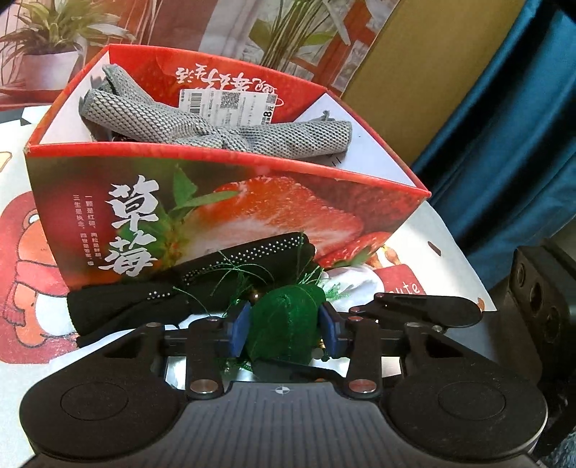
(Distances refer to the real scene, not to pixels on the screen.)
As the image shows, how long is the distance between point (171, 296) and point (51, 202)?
9.9 cm

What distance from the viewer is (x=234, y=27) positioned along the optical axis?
425 millimetres

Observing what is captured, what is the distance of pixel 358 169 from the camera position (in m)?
0.287

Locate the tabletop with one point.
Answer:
[21,223]

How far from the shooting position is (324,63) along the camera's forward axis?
55.6 cm

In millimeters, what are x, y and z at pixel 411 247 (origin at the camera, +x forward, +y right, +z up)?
(408, 213, -10)

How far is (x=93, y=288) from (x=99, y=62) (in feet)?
0.698

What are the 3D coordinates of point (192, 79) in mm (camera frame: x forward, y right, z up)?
(270, -108, 196)

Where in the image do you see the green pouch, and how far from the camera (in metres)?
[284,328], 0.141 metres

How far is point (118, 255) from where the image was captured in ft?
0.493

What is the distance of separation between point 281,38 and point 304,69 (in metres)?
0.104

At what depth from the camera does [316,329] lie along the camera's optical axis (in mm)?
147

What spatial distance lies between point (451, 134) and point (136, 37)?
2.618ft

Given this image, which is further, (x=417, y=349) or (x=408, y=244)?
(x=408, y=244)

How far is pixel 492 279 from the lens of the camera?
0.436 metres

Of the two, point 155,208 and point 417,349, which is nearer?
point 417,349

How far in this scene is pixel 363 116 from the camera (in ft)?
2.234

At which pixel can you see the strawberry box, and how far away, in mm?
[223, 201], 148 mm

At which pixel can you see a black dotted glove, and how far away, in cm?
(187, 284), 17.7 cm

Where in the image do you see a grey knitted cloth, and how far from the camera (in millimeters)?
(219, 140), 250 millimeters

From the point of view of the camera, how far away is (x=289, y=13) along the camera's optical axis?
424 millimetres

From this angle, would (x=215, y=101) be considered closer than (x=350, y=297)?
No

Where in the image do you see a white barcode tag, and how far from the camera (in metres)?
[228,104], 0.315 metres
